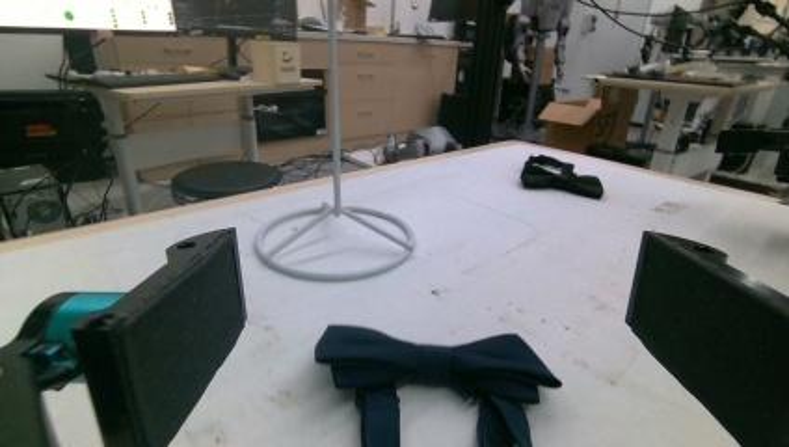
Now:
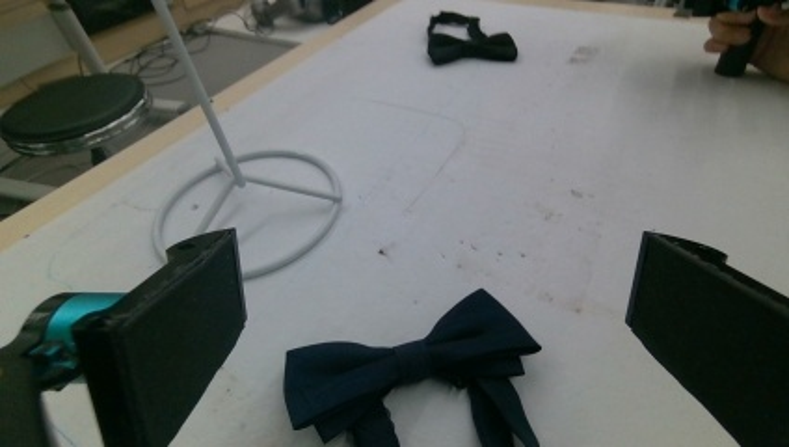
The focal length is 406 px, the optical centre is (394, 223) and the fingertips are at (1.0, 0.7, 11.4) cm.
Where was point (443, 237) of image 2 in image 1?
[494, 297]
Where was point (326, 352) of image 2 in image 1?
[361, 332]
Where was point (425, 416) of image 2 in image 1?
[432, 414]
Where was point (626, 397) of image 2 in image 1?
out of view
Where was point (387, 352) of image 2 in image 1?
[414, 346]
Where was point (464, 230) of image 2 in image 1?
[515, 296]
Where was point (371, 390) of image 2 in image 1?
[390, 361]
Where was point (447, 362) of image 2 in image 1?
[466, 368]
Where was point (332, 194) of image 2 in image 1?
[407, 244]
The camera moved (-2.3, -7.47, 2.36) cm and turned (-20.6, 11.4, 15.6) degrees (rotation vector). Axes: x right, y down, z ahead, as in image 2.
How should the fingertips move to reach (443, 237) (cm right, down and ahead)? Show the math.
Match in image 1: (494, 297)
Lens distortion: small
Corrected for the turn = (494, 297) rotated by (20.6, -11.4, -15.6) degrees = (408, 132)
Shift in y = 132 − 237 = -105 px
Pixels from centre = 132 − 223 = -91 px
Depth = (focal length × move down − pixels from centre × move ahead) ÷ shift = (406 × (-7.47) − (-91) × 2.36) ÷ (-105) = (-3032.82 − (-214.76)) ÷ (-105) = -2818.06 ÷ (-105) = 26.8 cm
Right of the camera = (x − centre x) × depth ÷ focal length = (443 − 394) × 26.8 ÷ 406 = 3.2 cm
Down from the camera = (y − centre y) × depth ÷ focal length = (237 − 223) × 26.8 ÷ 406 = 0.9 cm
From the fingertips = (right, down, depth) − fingertips = (3.2, 0.9, 26.8) − (1.0, 0.7, 11.4) = (2.2, 0.2, 15.4) cm
Between the fingers? no
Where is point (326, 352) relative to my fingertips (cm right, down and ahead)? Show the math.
Match in image 1: (361, 332)
Lens distortion: small
Corrected for the turn = (361, 332) rotated by (20.6, -11.4, -15.6) degrees = (291, 202)
Shift in y = 202 − 352 = -150 px
Pixels from centre = 202 − 223 = -21 px
Depth = (focal length × move down − pixels from centre × move ahead) ÷ shift = (406 × (-7.47) − (-21) × 2.36) ÷ (-150) = (-3032.82 − (-49.56)) ÷ (-150) = -2983.26 ÷ (-150) = 19.9 cm
Right of the camera = (x − centre x) × depth ÷ focal length = (326 − 394) × 19.9 ÷ 406 = -3.3 cm
Down from the camera = (y − centre y) × depth ÷ focal length = (352 − 223) × 19.9 ÷ 406 = 6.3 cm
From the fingertips = (right, down, depth) − fingertips = (-3.3, 6.3, 19.9) − (1.0, 0.7, 11.4) = (-4.3, 5.6, 8.5) cm
Between the fingers? no
